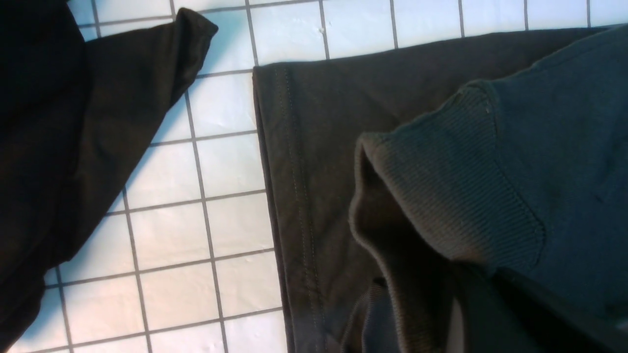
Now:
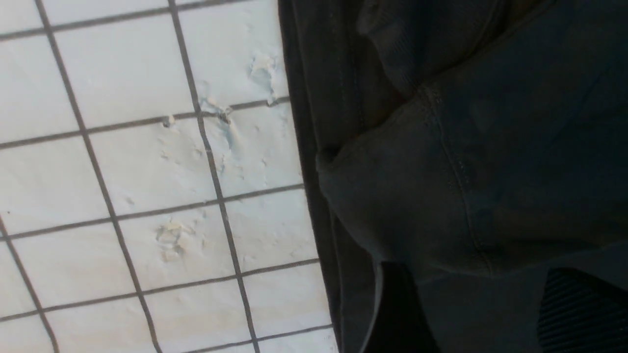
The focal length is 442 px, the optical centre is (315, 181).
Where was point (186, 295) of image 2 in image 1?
out of view
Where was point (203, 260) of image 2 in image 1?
out of view
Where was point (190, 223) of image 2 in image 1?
out of view
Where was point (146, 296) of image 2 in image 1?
out of view
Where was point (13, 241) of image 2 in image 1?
out of view
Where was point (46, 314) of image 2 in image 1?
out of view
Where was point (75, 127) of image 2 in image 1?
out of view
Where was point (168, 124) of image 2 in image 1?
out of view
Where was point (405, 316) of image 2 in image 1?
on the gripper
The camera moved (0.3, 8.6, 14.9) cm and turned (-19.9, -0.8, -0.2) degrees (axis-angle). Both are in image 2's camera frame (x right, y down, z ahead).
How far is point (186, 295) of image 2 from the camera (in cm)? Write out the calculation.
Match in image 1: out of view, so can't triangulate
Depth: about 21.4 cm
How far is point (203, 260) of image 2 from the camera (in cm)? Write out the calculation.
Match in image 1: out of view, so can't triangulate
Depth: about 20.8 cm
